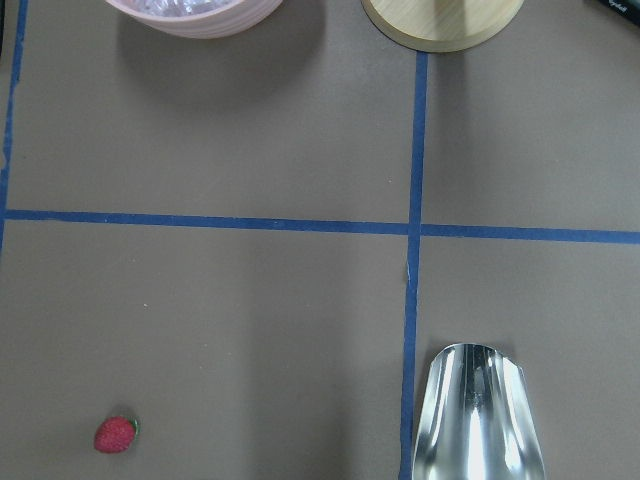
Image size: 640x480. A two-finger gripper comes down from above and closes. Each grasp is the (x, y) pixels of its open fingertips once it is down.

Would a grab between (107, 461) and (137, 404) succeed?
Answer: Yes

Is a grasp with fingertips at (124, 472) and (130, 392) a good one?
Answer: Yes

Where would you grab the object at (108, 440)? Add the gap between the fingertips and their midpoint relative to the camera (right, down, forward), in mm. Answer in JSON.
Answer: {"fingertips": [[107, 406], [134, 458]], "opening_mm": 52, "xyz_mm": [-179, 174, 414]}

